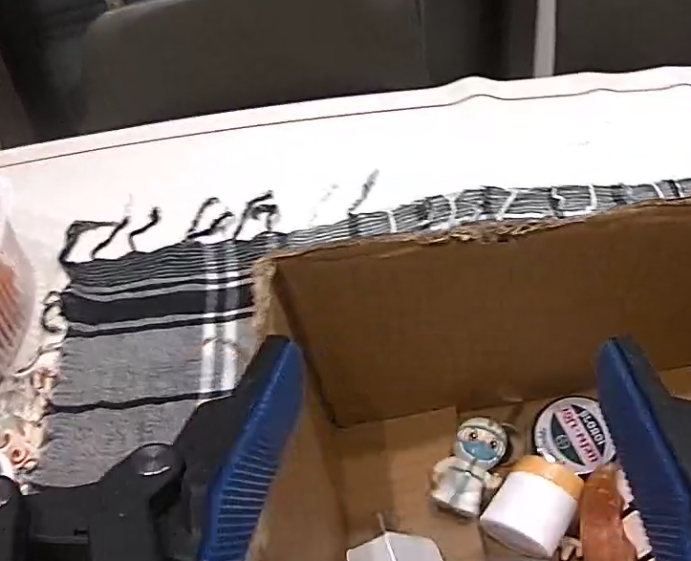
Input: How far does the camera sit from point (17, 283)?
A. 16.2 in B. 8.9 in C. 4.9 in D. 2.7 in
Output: A.
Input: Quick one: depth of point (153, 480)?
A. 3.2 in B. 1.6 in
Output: A.
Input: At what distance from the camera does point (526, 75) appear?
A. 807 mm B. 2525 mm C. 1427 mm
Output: C.
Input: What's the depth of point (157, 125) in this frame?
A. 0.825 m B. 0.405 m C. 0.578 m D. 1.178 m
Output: C.
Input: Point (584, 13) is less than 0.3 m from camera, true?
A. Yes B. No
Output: B.
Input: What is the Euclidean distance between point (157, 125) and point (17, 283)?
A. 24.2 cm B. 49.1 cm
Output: A.
